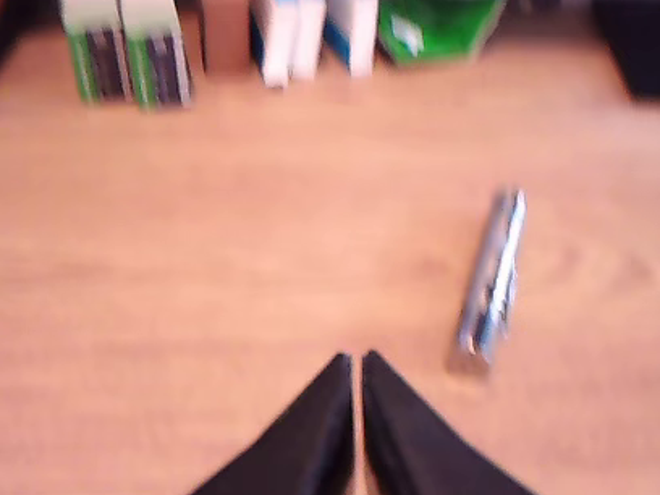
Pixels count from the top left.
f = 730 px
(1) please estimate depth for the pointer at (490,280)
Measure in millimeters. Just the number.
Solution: 309
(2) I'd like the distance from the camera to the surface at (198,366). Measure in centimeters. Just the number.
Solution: 28.1
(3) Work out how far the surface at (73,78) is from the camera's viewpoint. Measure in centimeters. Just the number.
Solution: 46.9
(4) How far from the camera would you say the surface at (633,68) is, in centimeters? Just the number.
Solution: 47.8
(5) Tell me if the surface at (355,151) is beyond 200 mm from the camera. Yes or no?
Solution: Yes.
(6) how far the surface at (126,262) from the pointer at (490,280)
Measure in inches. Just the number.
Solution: 6.3
